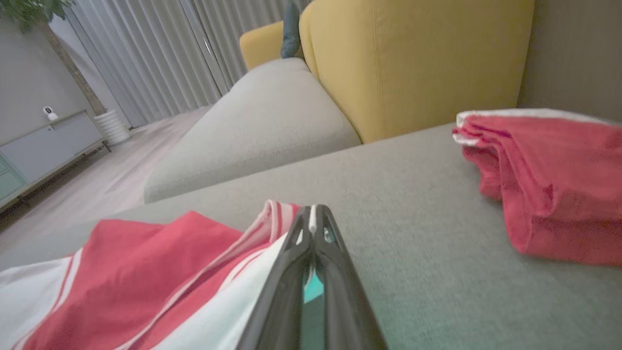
(1) Please compute the straight-line distance between the surface at (379,224) and the surface at (335,149).
Solution: 363 mm
(2) Please compute the straight-line distance between the surface at (332,61) and the surface at (461,21).
Solution: 456 mm
(3) Please compute the straight-line distance between the surface at (258,14) and the surface at (535,315).
Solution: 3725 mm
(4) Give the depth of the surface at (258,14) relative to the camera.
Solution: 2942 mm
